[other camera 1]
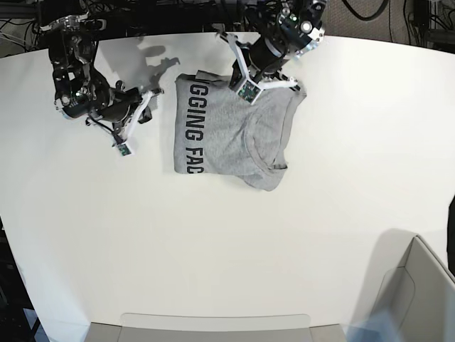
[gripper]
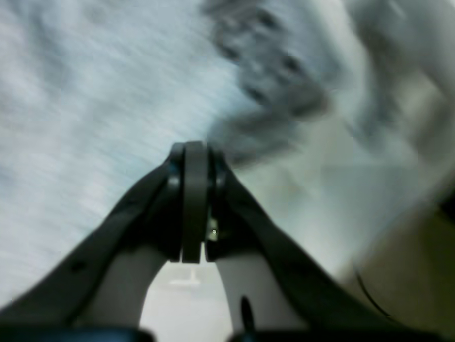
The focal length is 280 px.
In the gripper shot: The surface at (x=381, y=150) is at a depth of 180mm.
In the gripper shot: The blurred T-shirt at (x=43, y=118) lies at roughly 144mm from the camera.
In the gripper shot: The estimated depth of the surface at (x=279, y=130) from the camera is 169mm.
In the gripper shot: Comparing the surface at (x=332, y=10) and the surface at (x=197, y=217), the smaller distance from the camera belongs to the surface at (x=197, y=217).
